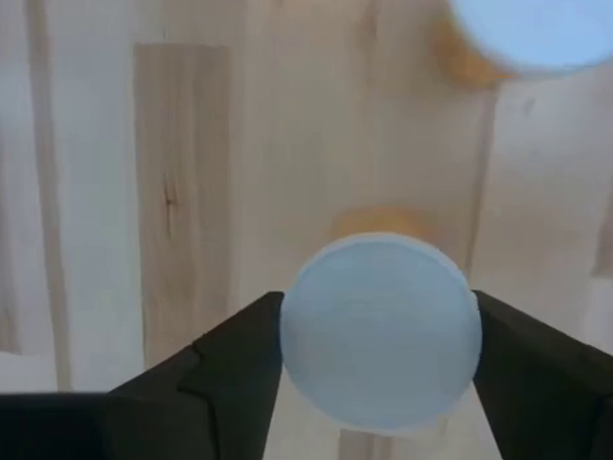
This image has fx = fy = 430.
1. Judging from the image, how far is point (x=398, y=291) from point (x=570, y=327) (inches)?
4.2 in
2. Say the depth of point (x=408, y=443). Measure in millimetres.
181 mm
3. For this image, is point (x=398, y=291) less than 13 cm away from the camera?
yep
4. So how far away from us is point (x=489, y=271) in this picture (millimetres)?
158 mm
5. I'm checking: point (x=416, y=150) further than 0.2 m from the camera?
nope
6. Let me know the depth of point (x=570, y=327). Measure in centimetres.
15.7 cm
